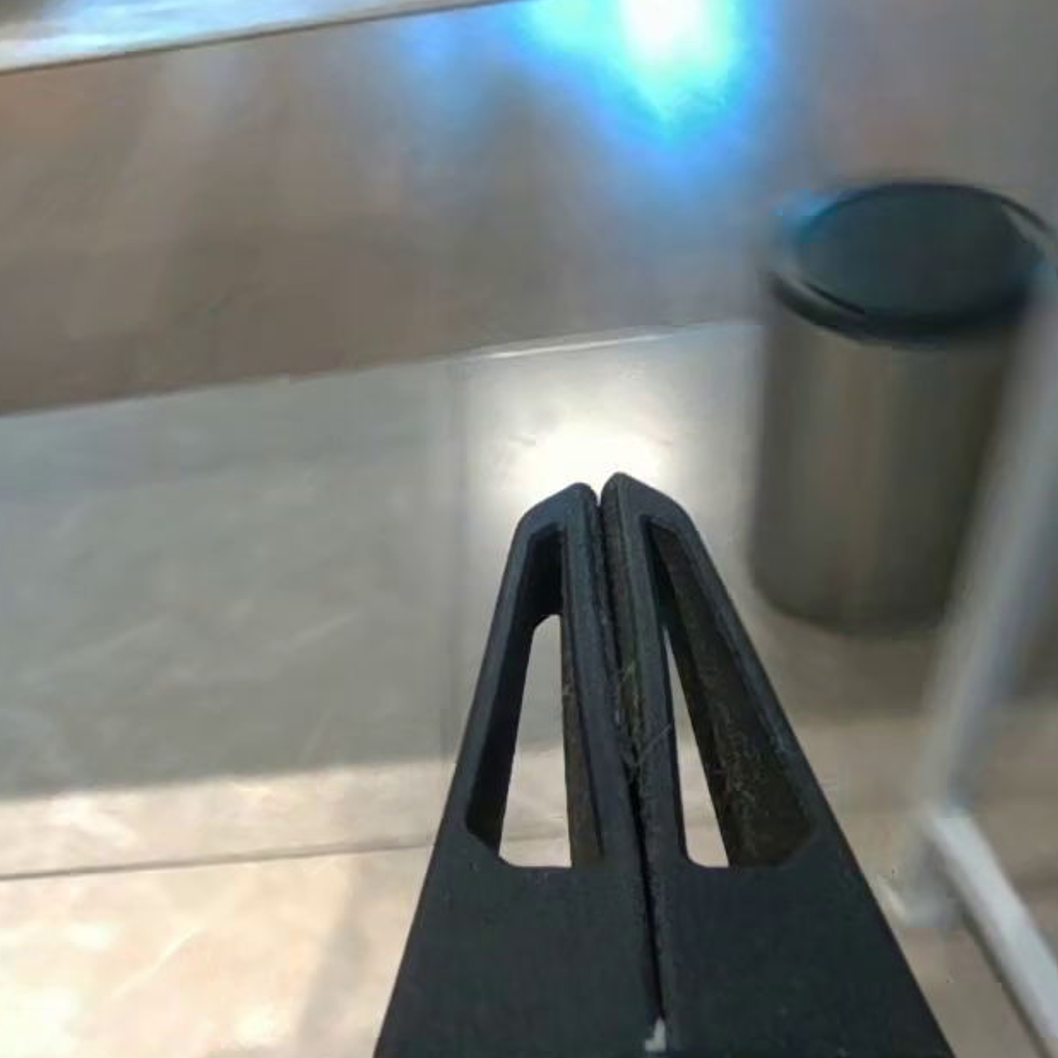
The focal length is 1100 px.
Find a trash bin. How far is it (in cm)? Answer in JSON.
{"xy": [908, 269], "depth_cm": 76.1}
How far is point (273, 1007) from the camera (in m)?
0.78
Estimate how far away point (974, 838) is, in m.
0.63
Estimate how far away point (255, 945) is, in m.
0.81
